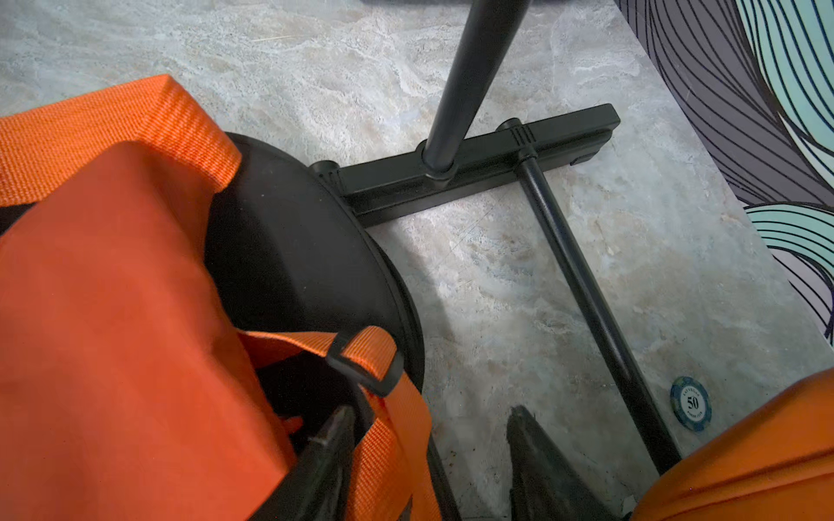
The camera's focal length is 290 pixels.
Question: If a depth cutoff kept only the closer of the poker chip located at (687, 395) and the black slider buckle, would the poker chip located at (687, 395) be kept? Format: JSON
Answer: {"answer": "no"}

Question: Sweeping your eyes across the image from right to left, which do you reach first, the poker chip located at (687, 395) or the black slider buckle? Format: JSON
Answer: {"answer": "the poker chip"}

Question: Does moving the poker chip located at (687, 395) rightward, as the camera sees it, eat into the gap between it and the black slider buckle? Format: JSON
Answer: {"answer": "no"}

